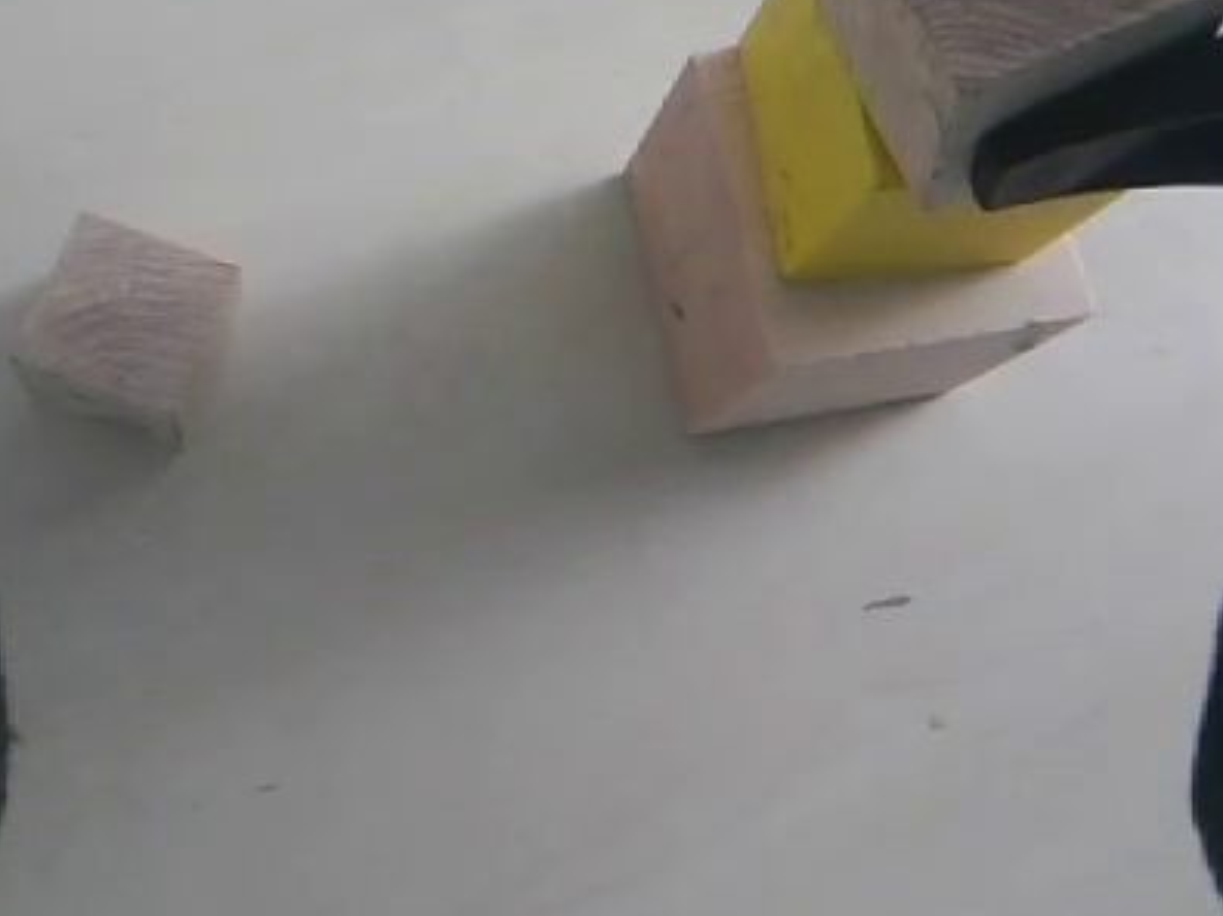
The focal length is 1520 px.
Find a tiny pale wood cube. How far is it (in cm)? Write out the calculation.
Pixel: (128, 323)
Edges: (38, 297), (218, 362)
Size in pixels = sqrt((218 - 38)^2 + (362 - 297)^2) = 191 px
True size: about 4.2 cm
Depth = focal length * true size / size in pixels = 1520 * 4.2 / 191 = 33.4 cm
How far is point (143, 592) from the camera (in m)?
0.368
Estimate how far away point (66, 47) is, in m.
0.405
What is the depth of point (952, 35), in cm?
23.3
